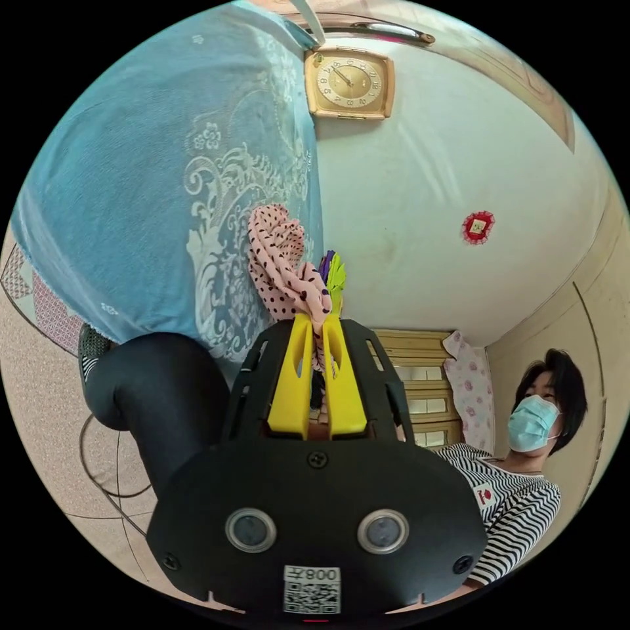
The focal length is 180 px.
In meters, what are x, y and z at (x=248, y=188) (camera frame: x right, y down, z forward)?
(-0.123, -0.235, 0.266)

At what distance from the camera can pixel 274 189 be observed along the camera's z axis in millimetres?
380

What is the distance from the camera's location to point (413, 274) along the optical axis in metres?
1.442

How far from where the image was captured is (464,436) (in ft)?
4.699

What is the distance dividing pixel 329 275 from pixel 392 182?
692 millimetres

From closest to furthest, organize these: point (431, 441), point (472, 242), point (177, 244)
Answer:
point (177, 244) → point (472, 242) → point (431, 441)

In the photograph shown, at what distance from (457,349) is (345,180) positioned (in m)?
2.317

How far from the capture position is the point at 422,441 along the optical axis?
1.578 m

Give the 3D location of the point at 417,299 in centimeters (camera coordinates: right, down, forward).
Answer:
(102.5, -20.7, 172.0)

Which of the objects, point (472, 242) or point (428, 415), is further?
point (428, 415)

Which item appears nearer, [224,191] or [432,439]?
[224,191]

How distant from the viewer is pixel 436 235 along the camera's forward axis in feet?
3.499

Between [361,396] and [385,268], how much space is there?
5.065 ft

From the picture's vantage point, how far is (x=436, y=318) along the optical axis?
1966mm

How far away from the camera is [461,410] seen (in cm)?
159.5

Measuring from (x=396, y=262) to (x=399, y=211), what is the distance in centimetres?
45.3

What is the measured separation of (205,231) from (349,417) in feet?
0.794

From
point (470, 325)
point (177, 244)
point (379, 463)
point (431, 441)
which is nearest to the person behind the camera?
point (379, 463)

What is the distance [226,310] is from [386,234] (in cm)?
124.5

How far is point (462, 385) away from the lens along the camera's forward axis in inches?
68.87

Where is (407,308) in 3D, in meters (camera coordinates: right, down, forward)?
(0.997, -0.121, 1.878)

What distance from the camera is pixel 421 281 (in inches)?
58.78

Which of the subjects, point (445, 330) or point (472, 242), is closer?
point (472, 242)
